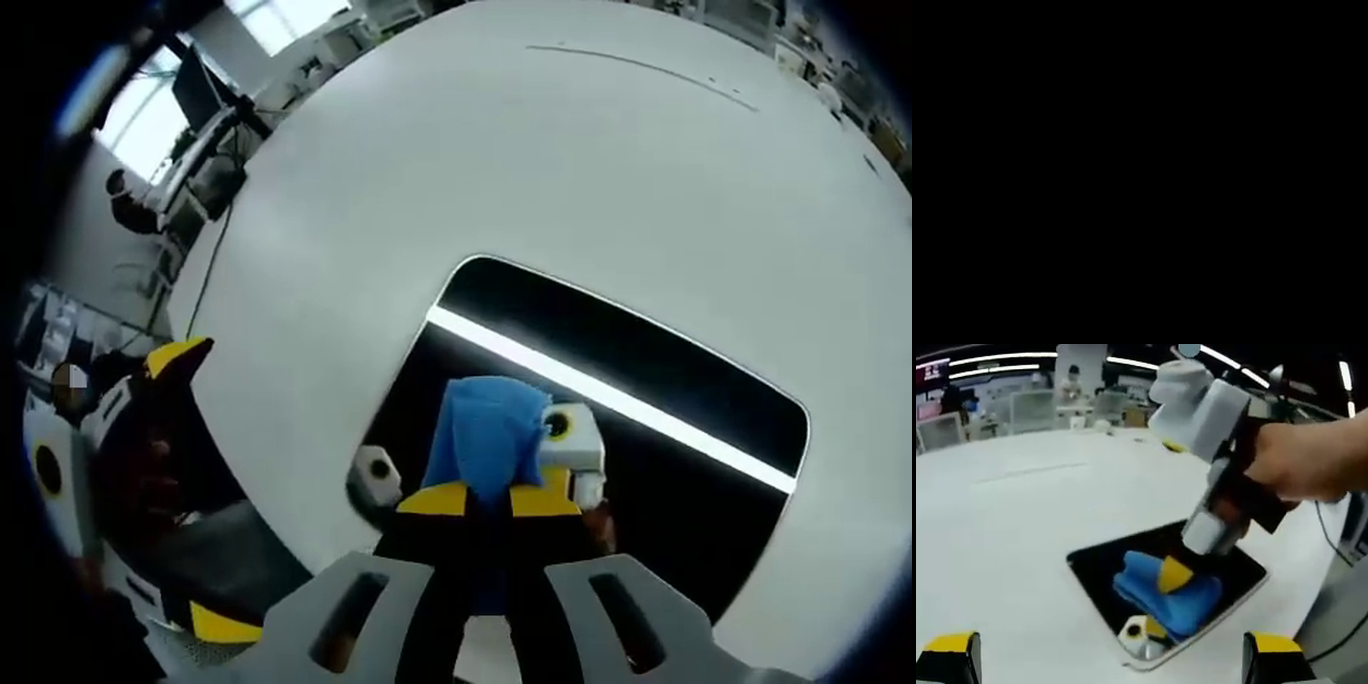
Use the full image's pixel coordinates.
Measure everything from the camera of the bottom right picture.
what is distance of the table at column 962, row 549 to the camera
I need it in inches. 9.4 inches
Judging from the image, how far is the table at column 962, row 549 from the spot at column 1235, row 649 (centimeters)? 34.7 centimeters
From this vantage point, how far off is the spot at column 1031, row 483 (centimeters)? 44.9 centimeters
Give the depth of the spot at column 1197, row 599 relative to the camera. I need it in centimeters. 19.7 centimeters
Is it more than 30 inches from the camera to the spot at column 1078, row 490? no
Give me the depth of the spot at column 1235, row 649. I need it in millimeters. 183 millimeters
